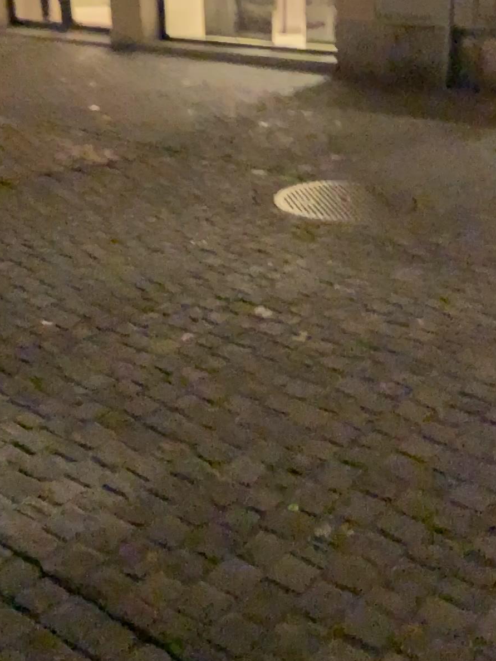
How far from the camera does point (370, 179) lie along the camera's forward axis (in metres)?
4.84

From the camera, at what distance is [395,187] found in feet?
15.4

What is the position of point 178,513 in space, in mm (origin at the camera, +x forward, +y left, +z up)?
(2125, 162, -425)

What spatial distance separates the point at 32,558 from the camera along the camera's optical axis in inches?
78.2

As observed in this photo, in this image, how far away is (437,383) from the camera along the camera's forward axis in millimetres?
2646

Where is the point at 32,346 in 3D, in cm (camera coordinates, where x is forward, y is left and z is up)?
(293, 70, -5)

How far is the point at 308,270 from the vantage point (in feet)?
11.6

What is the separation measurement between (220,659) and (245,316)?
1.54 m

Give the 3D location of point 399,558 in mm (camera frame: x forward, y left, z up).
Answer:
(1956, -328, -492)

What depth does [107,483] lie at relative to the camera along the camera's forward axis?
223 cm

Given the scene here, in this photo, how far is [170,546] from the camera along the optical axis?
2.02 metres

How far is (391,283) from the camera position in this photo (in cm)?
341

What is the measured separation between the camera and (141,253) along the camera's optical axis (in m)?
3.75

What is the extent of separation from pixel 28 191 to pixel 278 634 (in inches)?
130

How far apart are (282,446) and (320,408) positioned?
0.22m

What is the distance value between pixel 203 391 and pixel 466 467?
31.2 inches
